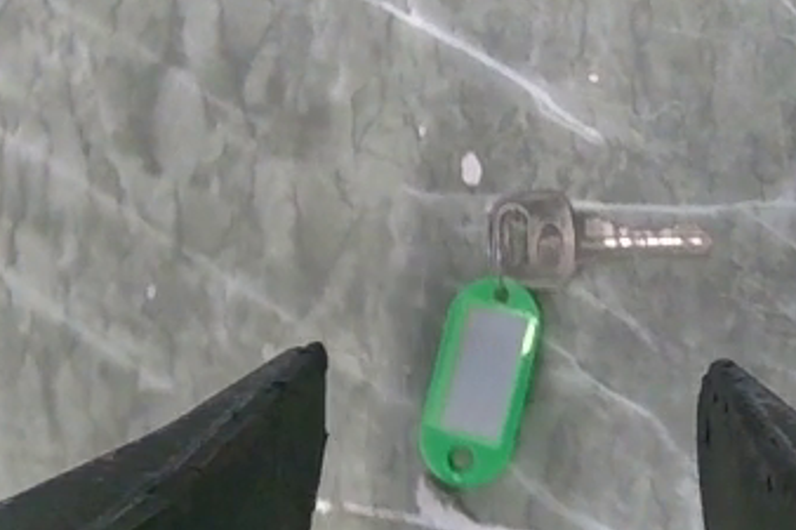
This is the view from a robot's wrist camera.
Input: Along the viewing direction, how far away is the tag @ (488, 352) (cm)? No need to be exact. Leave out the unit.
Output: 24
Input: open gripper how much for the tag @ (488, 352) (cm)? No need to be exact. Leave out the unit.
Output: 2
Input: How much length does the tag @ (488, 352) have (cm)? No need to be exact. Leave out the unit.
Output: 5
